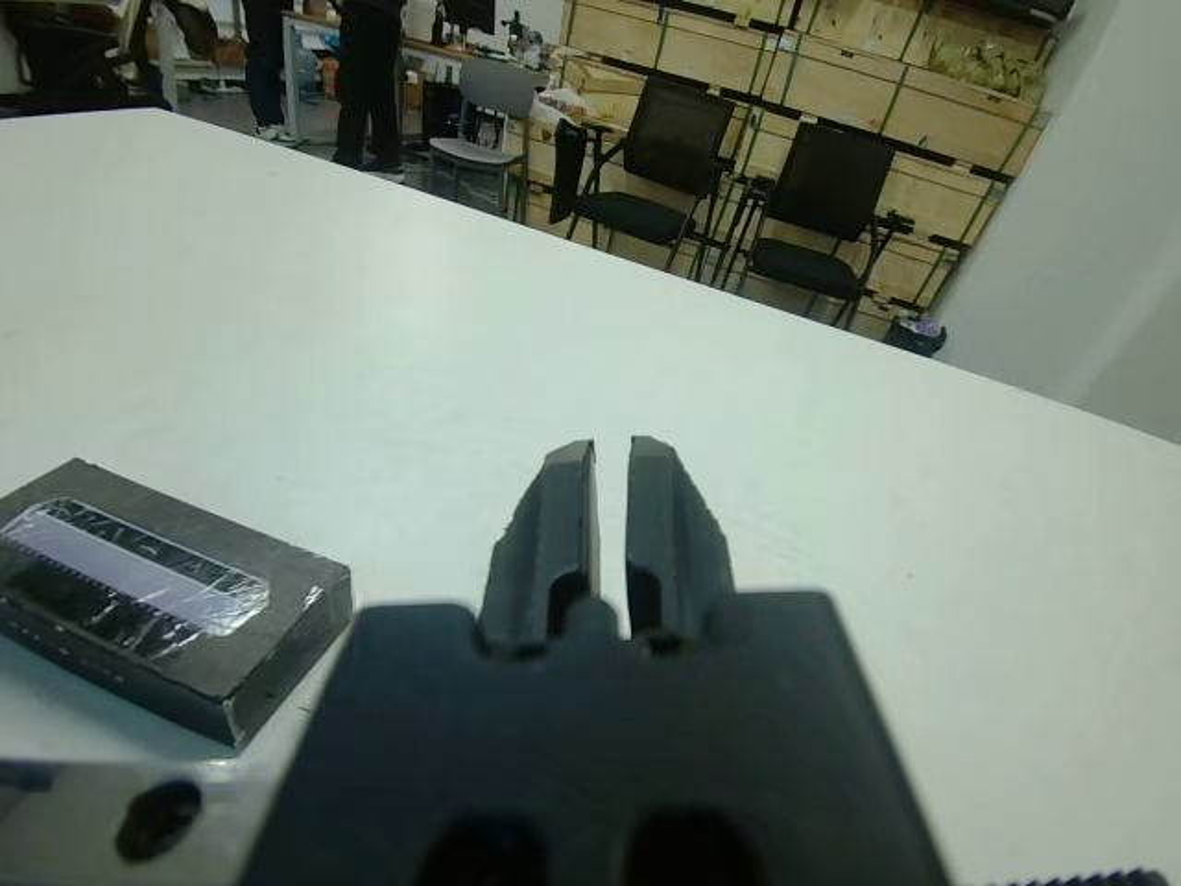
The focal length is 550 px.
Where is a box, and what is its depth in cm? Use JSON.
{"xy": [178, 650], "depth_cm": 15.5}
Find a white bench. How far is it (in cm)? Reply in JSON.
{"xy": [923, 515], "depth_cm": 34.0}
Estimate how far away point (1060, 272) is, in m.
1.966
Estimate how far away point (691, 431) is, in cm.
36.0
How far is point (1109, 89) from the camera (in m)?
1.774
